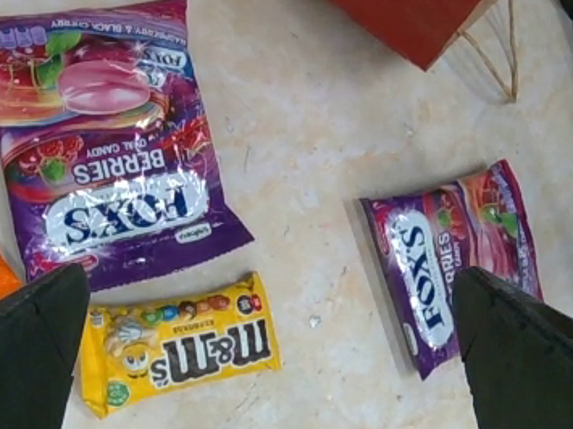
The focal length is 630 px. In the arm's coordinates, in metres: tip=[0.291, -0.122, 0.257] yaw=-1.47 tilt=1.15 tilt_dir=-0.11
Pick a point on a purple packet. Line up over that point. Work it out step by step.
Purple packet: pixel (91, 89)
Where the gripper would land: (101, 323)
Offset right in the image ~ -0.016 m
Offset up in the image ~ 0.130 m
Image right, in the arm's axes = (cos(yaw), sin(yaw)) = (cos(-1.47), sin(-1.47)) = (0.101, -0.995)
Image up, in the arm's axes = (-sin(yaw), cos(yaw)) = (0.995, 0.101)
Move = offset right * image right + offset up * image up = -0.016 * (0.101, -0.995) + 0.130 * (0.995, 0.101) = (0.128, 0.029) m
Target = tip + move = (0.291, -0.122) + (0.128, 0.029) = (0.419, -0.093) m
Distance to move = sqrt(0.128**2 + 0.029**2) = 0.131 m
Lined up to begin with (within 0.02 m)? 0.131 >= 0.02, so no
